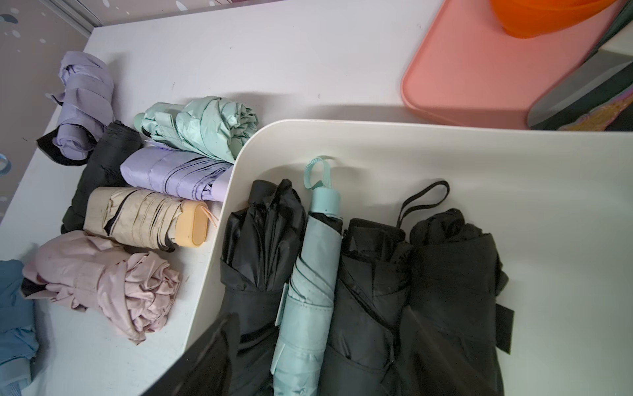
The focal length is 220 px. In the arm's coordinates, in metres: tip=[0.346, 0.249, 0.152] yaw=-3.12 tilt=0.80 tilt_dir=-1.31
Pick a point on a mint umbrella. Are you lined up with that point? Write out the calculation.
Mint umbrella: at (308, 274)
Going straight down, the gripper lands at: (344, 300)
Offset right in the picture ≈ -0.027 m
Offset up in the picture ≈ 0.018 m
Picture right, in the arm's axes = (cos(yaw), sin(yaw)) = (cos(-3.12), sin(-3.12)) = (-1.000, -0.022)
Picture up, in the arm's axes = (-sin(yaw), cos(yaw)) = (0.022, -1.000)
Move = offset right × picture right + offset up × picture up = -0.027 × (-1.000, -0.022) + 0.018 × (0.022, -1.000) = (0.027, -0.017) m
Goal = tip + move = (0.346, 0.249) + (0.027, -0.017) = (0.373, 0.232) m
Distance to move = √(0.027² + (-0.017)²) = 0.032 m
Lined up (within 0.02 m)? 0.032 ≥ 0.02, so no
